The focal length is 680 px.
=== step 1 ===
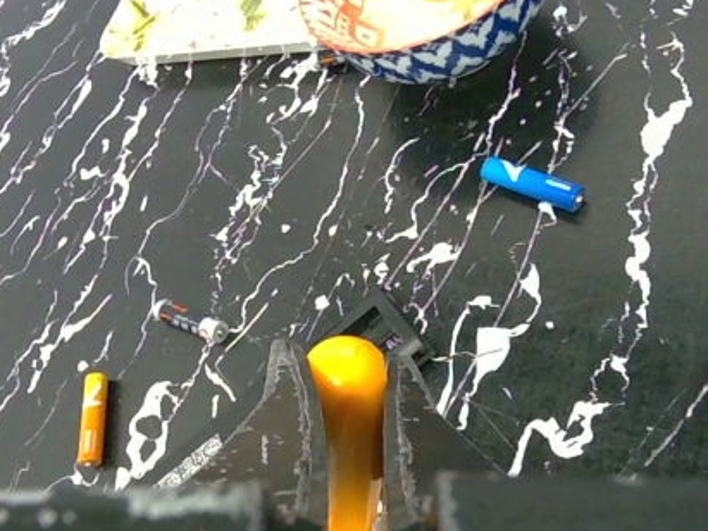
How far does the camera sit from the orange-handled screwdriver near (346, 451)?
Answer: About 12.5 cm.
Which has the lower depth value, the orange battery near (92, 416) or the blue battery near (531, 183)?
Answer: The blue battery.
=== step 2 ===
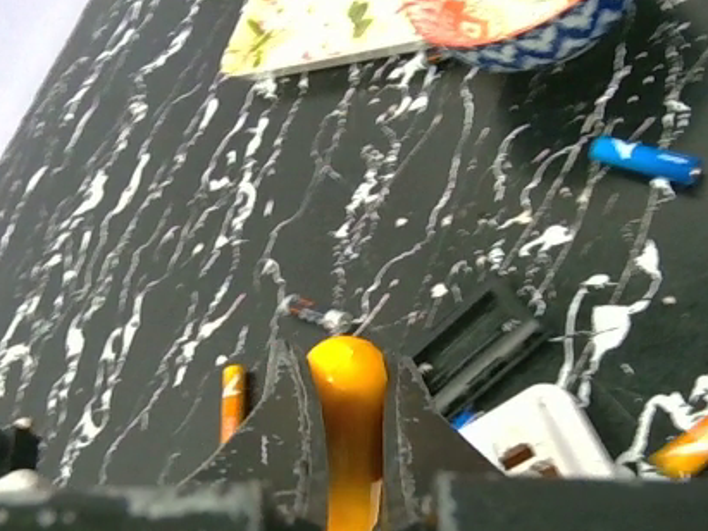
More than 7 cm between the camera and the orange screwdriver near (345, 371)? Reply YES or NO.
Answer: YES.
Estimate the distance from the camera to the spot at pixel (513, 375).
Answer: About 26.3 cm.
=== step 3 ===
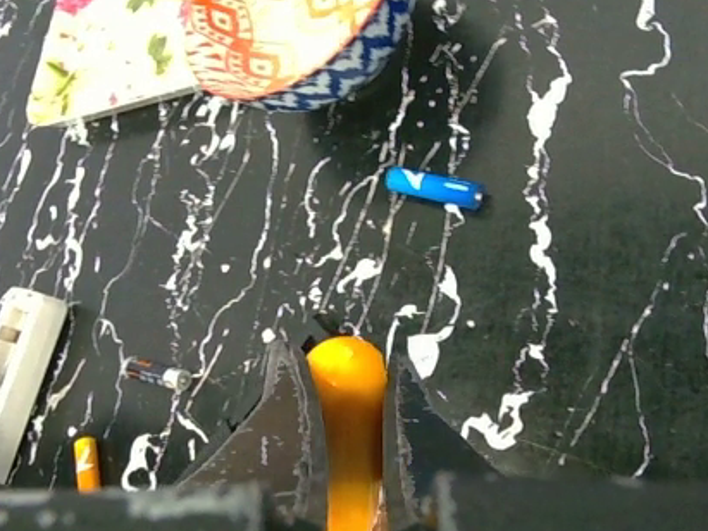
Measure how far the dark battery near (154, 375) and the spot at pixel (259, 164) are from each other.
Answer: About 11.7 cm.
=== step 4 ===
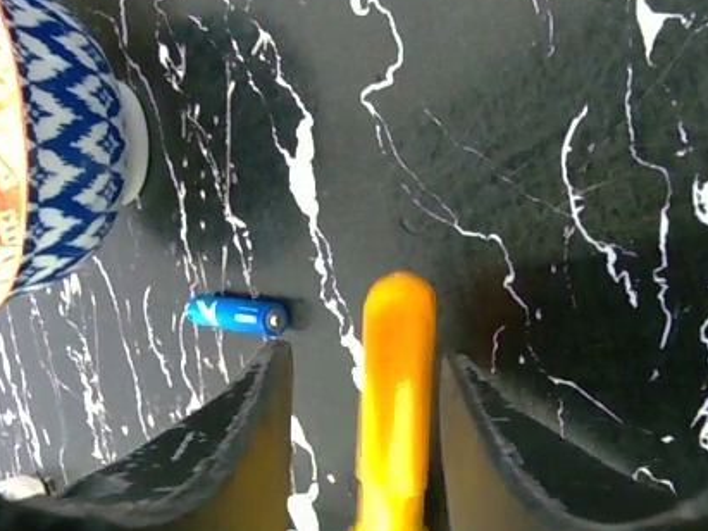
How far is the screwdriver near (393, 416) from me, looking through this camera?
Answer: About 15.3 cm.
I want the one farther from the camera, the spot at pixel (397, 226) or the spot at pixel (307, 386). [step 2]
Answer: The spot at pixel (397, 226).
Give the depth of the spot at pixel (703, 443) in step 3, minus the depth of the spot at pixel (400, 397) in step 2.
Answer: 9.0 cm.
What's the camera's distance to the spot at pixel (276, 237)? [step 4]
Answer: About 20.7 cm.
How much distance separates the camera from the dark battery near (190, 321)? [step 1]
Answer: About 31.0 cm.
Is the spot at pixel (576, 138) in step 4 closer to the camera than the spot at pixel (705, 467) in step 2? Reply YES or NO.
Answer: YES.
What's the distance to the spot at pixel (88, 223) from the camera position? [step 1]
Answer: About 39.3 cm.
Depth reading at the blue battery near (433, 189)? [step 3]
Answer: About 27.4 cm.
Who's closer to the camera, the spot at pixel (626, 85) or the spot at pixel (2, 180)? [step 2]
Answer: The spot at pixel (626, 85).
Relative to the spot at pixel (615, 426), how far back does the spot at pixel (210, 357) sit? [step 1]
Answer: About 8.9 cm.
